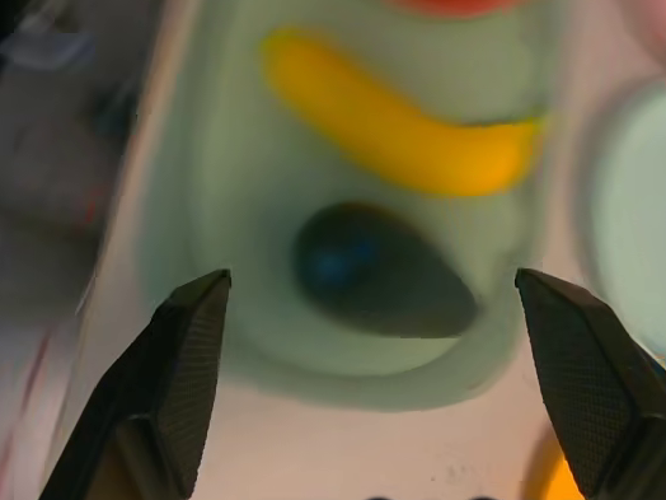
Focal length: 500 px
The Euclidean distance from the surface at column 309, row 347 to the surface at column 463, row 386 measures 9.1 cm.
The Euclidean distance from the surface at column 277, row 248 to the surface at column 384, row 243 measures 5.8 cm.
The Euclidean distance from the surface at column 540, row 447 to the surface at column 458, row 201 measures 15.1 cm.
The estimated depth of the surface at column 277, row 248 from the camera is 25.0 cm.
The photo places the surface at column 540, row 447 at a depth of 28.9 cm.
